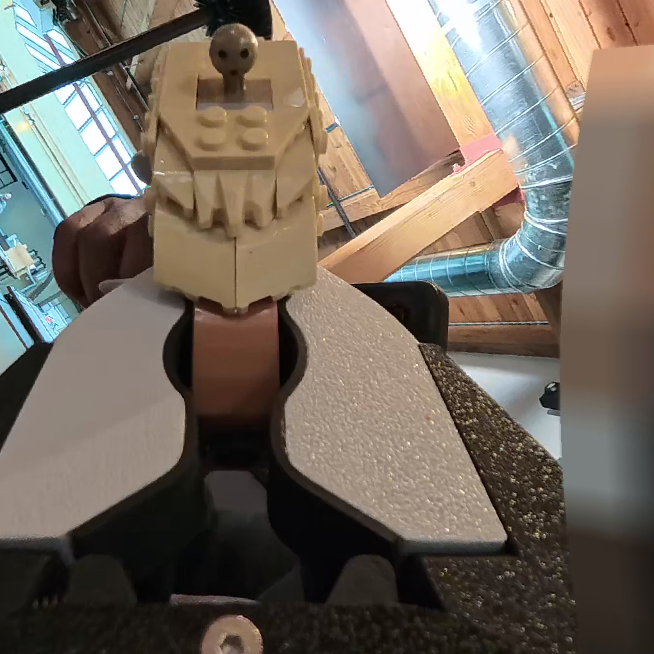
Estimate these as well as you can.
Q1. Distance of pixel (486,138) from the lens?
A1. Roughly 242.2 centimeters.

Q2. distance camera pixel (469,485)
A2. Roughly 7.5 centimeters.

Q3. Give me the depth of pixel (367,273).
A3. Roughly 203.7 centimeters.

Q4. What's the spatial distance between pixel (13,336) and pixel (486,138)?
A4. Roughly 211.8 centimeters.

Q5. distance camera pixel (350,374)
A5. Roughly 9.0 centimeters.

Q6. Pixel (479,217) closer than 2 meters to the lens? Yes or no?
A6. No.

